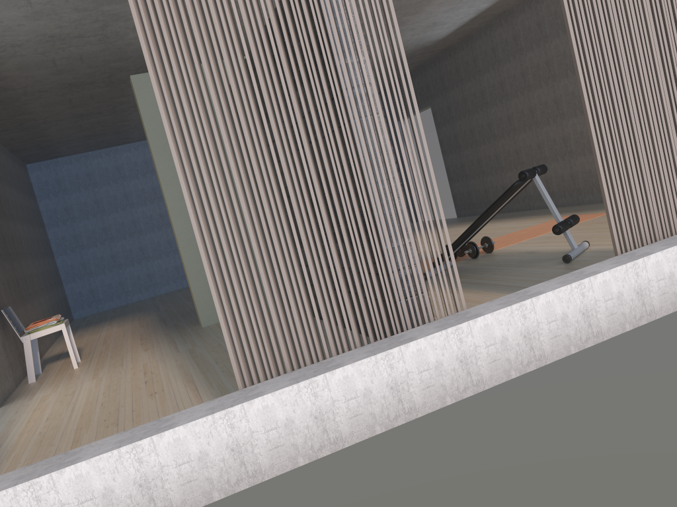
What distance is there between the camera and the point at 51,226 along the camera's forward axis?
1010 centimetres

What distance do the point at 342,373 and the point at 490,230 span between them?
566cm

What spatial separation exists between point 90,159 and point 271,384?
9231 mm

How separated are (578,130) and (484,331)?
5.72 meters

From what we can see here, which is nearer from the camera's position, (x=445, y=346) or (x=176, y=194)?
(x=445, y=346)

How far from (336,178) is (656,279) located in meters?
1.64

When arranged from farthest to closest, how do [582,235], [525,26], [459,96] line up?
[459,96], [525,26], [582,235]

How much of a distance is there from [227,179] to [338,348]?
33.5 inches

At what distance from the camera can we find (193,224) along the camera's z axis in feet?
7.59

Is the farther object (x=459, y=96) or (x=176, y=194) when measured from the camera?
(x=459, y=96)

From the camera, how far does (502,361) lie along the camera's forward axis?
100 inches

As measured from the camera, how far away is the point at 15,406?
4.41 m

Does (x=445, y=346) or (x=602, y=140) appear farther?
(x=602, y=140)

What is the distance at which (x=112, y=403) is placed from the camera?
375 centimetres

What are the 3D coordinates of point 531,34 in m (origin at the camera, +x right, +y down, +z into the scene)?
(2.52, -2.87, 7.66)

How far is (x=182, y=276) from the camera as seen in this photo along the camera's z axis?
10835 millimetres

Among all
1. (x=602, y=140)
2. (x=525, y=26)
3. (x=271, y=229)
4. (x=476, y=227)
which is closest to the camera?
(x=271, y=229)

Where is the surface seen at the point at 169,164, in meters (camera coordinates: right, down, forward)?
(-1.64, -0.87, 5.68)

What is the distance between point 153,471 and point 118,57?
15.8ft

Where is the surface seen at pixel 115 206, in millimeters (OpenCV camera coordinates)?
(-3974, -842, 10441)

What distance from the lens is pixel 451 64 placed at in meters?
9.46

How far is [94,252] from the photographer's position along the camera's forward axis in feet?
33.9

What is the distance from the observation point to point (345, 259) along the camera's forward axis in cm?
254
